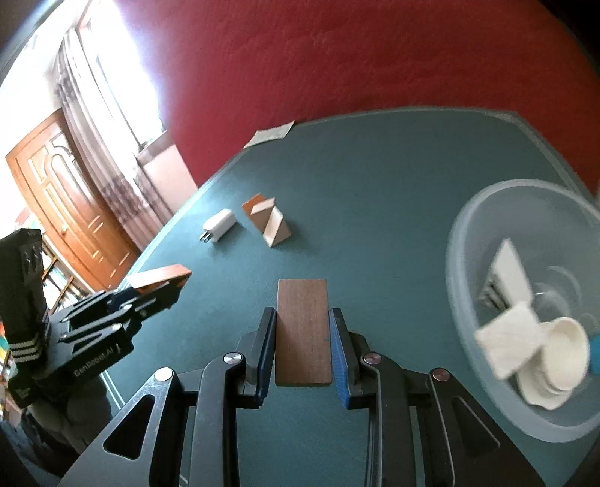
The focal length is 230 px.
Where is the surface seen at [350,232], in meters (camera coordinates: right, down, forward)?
(0.050, -0.023, 0.229)

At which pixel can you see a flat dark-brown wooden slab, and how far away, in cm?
[303,331], 10.8 cm

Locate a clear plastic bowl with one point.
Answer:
(463, 239)

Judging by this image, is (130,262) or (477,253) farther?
(130,262)

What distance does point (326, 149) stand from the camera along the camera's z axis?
15.63 inches

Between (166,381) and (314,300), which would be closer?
(166,381)

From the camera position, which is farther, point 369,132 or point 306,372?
point 369,132

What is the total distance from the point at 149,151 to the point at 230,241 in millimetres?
1645

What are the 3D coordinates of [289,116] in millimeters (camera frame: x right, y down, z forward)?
(-34, -408, 598)

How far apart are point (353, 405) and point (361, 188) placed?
255 millimetres

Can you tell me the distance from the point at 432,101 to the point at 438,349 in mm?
575

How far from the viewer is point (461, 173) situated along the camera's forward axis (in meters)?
0.228

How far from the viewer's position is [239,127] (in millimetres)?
680

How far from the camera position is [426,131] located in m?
0.327

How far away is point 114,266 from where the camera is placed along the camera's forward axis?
1808 millimetres

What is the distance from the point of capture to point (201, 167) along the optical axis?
878 millimetres

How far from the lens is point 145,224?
5.727 feet

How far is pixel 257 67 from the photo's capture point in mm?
501

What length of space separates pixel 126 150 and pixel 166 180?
50.2cm
